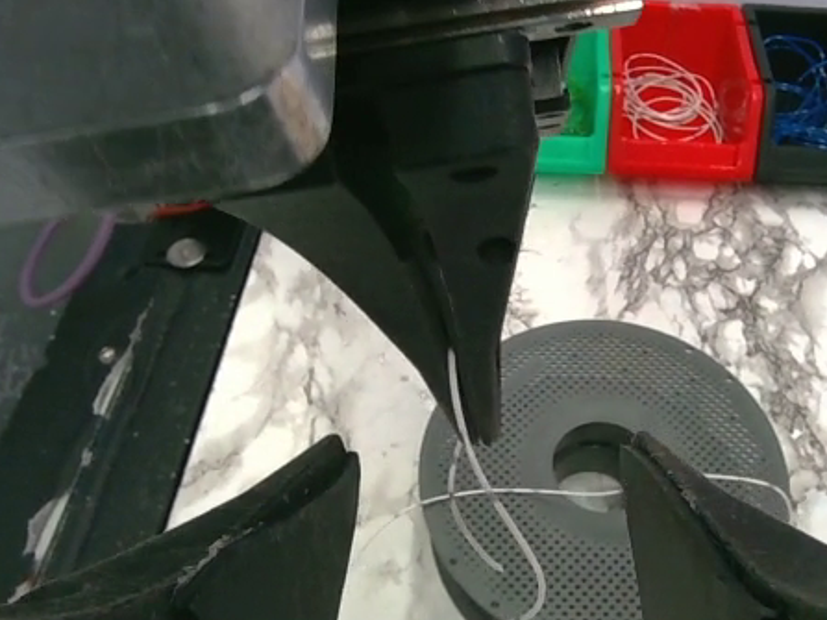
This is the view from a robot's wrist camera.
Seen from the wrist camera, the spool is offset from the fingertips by 5.0 cm right.
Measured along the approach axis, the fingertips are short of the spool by 18.0 cm.
